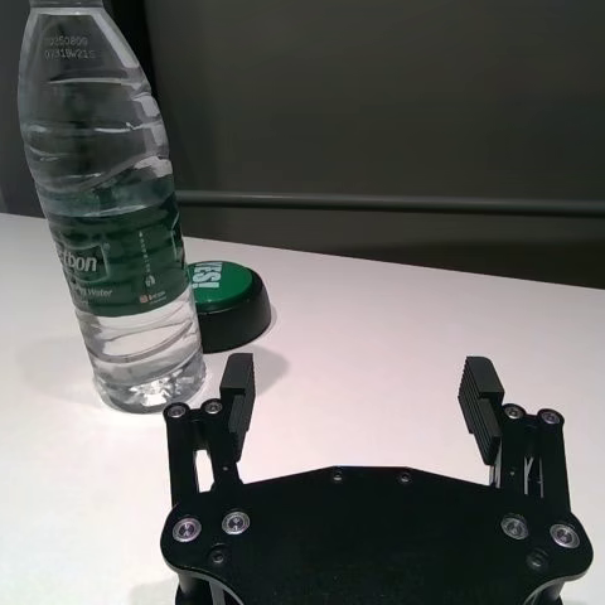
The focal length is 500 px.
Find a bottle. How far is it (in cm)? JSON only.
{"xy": [91, 125], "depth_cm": 20.7}
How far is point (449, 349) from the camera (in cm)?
34.4
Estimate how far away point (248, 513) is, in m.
0.103
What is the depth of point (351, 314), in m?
0.385
